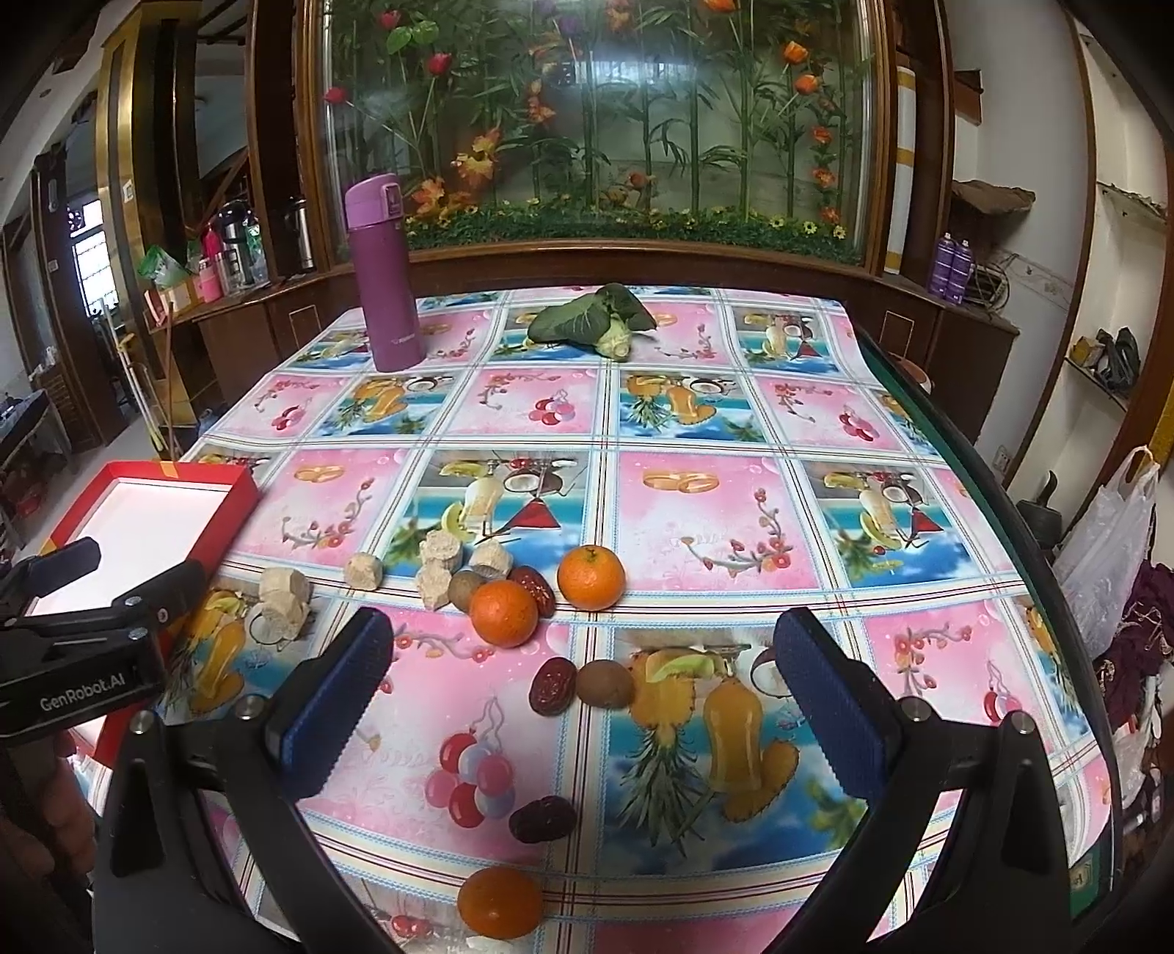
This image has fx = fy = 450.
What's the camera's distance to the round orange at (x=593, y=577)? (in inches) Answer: It's 8.7 inches away.
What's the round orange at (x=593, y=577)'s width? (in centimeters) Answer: Something like 3.5 centimeters.
